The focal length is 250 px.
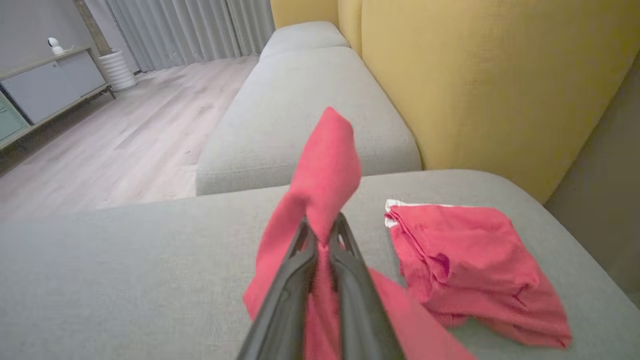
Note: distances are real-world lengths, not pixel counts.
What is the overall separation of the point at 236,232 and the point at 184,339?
0.143 meters

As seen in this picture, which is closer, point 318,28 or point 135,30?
point 318,28

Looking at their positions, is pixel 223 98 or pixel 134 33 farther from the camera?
pixel 134 33

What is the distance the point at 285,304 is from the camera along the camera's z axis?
63mm

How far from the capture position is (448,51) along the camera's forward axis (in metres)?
0.447

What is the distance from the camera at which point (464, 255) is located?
0.217 m

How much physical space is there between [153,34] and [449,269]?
167.84 inches

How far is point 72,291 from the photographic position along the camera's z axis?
30.4cm

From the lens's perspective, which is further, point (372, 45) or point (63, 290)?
point (372, 45)

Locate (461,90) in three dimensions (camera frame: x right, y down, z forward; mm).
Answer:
(255, -198, 439)

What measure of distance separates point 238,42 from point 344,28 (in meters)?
2.102

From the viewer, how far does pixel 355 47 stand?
142.6cm

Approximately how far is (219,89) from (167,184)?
1425mm

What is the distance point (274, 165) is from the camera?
561 mm

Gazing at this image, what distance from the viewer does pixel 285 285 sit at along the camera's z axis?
6.9 centimetres

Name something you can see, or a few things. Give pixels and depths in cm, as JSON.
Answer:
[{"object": "yellow backrest", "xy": [475, 75], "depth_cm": 40.7}]

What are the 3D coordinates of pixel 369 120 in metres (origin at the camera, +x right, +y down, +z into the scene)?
(0.125, -0.205, 0.633)

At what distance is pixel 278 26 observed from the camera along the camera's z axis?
2366 mm
